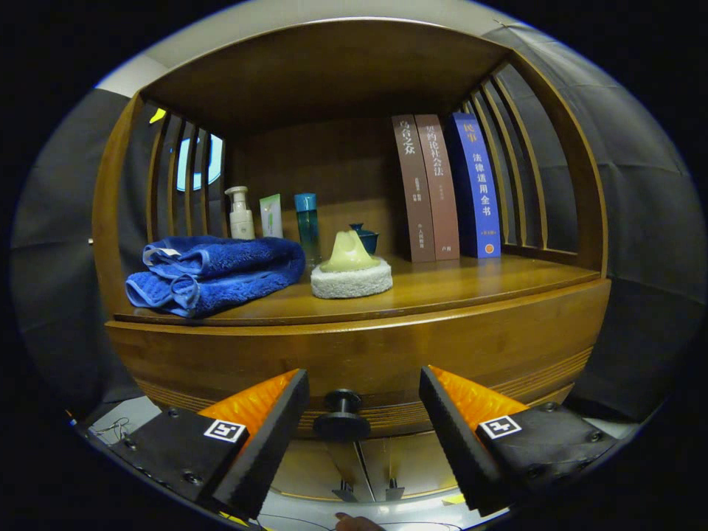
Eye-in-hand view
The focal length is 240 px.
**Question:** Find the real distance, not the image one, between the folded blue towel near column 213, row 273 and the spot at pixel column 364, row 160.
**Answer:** 41.6 centimetres

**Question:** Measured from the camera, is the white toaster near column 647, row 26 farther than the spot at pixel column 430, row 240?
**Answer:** not visible

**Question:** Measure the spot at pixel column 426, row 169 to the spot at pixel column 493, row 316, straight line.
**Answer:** 26.6 centimetres

